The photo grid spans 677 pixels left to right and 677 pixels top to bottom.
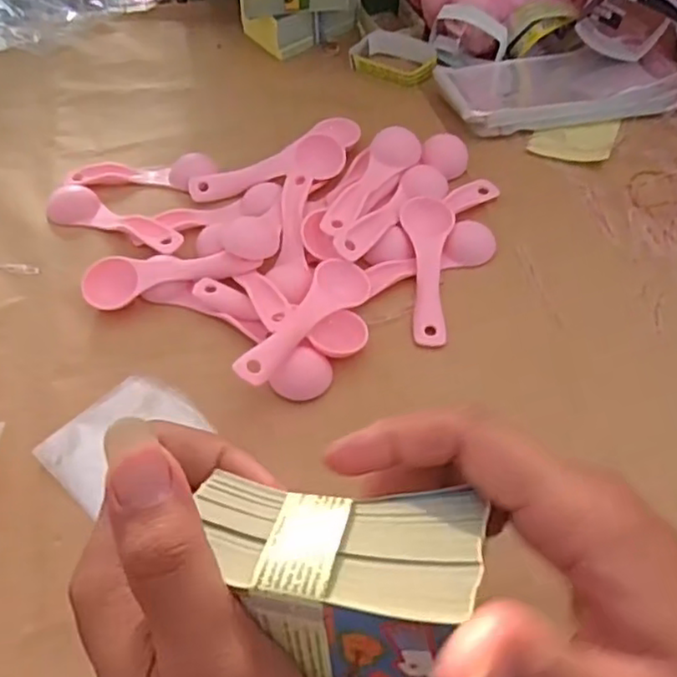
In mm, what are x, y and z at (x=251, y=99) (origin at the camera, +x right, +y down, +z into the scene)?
(-73, -201, 560)

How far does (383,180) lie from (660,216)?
19.5cm

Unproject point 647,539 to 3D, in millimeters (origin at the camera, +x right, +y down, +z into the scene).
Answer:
(85, 55, 183)

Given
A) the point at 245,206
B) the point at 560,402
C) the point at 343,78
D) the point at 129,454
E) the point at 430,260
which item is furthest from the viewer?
the point at 343,78

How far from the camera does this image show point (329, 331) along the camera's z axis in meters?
0.40

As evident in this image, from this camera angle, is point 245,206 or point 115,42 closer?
point 245,206

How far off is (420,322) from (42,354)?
0.23m

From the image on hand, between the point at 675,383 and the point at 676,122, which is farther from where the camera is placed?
the point at 676,122

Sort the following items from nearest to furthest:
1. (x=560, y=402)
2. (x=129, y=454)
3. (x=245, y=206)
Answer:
(x=129, y=454)
(x=560, y=402)
(x=245, y=206)

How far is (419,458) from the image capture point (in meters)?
0.21

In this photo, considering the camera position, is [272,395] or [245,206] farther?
[245,206]

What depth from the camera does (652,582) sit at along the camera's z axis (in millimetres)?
176

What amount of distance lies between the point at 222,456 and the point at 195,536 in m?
0.04

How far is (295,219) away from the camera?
44.8 cm

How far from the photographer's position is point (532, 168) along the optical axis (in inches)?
19.58

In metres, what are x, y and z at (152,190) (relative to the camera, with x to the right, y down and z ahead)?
(-0.137, -0.109, 0.490)

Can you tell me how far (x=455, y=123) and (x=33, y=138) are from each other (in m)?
0.34

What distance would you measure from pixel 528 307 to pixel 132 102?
372mm

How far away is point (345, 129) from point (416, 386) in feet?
0.74

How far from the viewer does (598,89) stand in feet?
1.88

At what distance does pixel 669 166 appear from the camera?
0.50 meters

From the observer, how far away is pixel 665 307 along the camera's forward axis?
41.8 cm

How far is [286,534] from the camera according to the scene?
0.20 m
